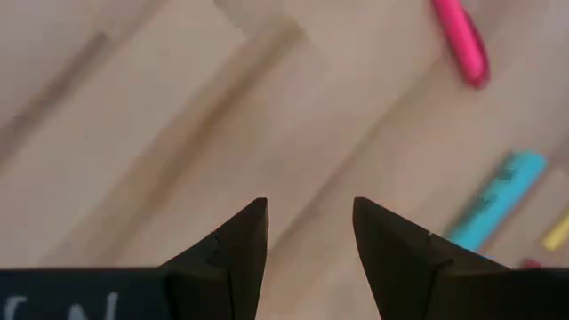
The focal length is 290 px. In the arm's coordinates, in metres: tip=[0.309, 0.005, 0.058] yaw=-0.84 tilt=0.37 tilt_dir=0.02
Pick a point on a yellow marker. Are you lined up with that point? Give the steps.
Yellow marker: at (554, 243)
Going straight down, the gripper lands at: (276, 185)
Gap right in the image ≈ 0.232 m
Gap up in the image ≈ -0.056 m
Image right, in the arm's axes = (cos(yaw), sin(yaw)) = (cos(-0.84), sin(-0.84)) = (0.667, -0.745)
Image up, in the arm's axes = (-sin(yaw), cos(yaw)) = (0.745, 0.667)
Move = gap right * image right + gap up * image up = 0.232 * (0.667, -0.745) + (-0.056) * (0.745, 0.667) = (0.113, -0.210) m
Target = tip + move = (0.309, 0.005) + (0.113, -0.210) = (0.422, -0.205) m
Length of the move = sqrt(0.113^2 + (-0.210)^2) = 0.238 m
Lined up (within 0.02 m)? 0.238 >= 0.02, so no
